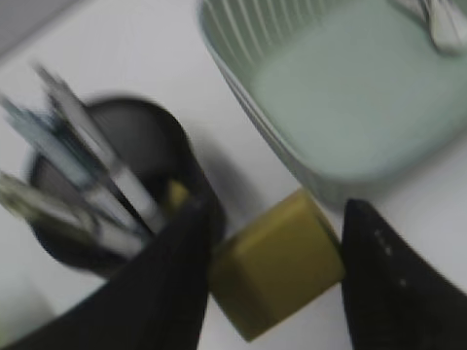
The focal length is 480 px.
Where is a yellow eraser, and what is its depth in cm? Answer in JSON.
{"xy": [270, 269], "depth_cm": 10.8}
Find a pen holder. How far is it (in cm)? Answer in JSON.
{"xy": [147, 137], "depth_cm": 21.7}
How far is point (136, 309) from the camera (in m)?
0.07
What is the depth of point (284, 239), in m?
0.11
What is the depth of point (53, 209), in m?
0.21
